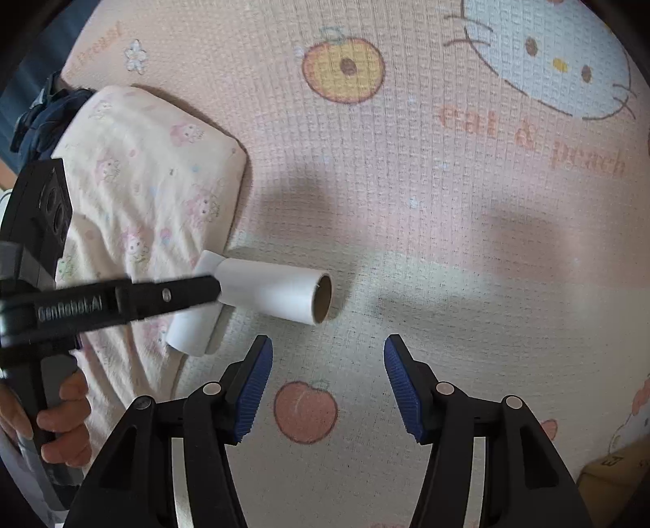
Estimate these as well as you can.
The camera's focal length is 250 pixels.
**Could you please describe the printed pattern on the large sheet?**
It has a white cat face, fruit drawings and orange lettering on a pink and white background.

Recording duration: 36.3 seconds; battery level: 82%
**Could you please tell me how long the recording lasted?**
36.3 seconds

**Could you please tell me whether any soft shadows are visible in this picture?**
Yes, soft shadows fall across the fabric surface.

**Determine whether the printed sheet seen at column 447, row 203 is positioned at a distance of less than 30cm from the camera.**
Yes.

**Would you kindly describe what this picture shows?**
A black gripper with blue pads is held over a pink and white patterned sheet, where a white roll lies beside a cream pillow, and a hand grips a black handle on the left.

